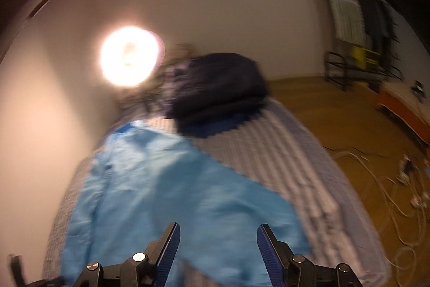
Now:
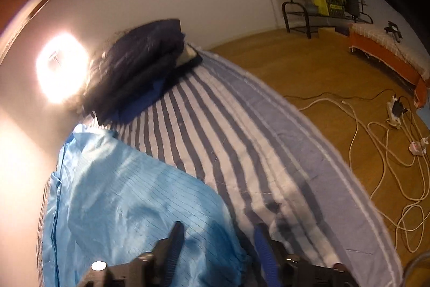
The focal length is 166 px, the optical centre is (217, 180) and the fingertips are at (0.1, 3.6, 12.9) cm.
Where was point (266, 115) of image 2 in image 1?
[317, 164]
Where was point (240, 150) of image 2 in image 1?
[304, 184]
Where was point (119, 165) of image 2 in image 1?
[202, 171]
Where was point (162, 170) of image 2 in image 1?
[253, 184]
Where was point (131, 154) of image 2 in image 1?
[216, 165]
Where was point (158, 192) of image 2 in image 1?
[252, 197]
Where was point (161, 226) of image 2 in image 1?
[254, 221]
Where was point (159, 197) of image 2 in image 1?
[252, 201]
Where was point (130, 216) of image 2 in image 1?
[218, 210]
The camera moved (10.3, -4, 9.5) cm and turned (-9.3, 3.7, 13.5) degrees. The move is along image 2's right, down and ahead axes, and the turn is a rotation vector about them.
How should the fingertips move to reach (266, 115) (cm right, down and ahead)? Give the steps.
In image 1: (317, 164)
Lens distortion: too large to triangulate
Depth ≈ 18.2 cm
Right of the camera ≈ 5.9 cm
Down from the camera ≈ -7.9 cm
From the fingertips = (right, down, depth) - fingertips = (5.9, -7.9, 18.2) - (0.1, 3.6, 12.9) = (5.8, -11.5, 5.3) cm
Would closing now pinch that exact spot? no
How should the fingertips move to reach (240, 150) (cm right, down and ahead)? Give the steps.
In image 1: (304, 184)
Lens distortion: too large to triangulate
Depth ≈ 17.4 cm
Right of the camera = (x - centre x) × depth / focal length = (240 - 217) × 17.4 / 166 = 2.4 cm
Down from the camera = (y - centre y) × depth / focal length = (150 - 180) × 17.4 / 166 = -3.1 cm
From the fingertips = (right, down, depth) - fingertips = (2.4, -3.1, 17.4) - (0.1, 3.6, 12.9) = (2.3, -6.7, 4.5) cm
Would closing now pinch that exact spot? no
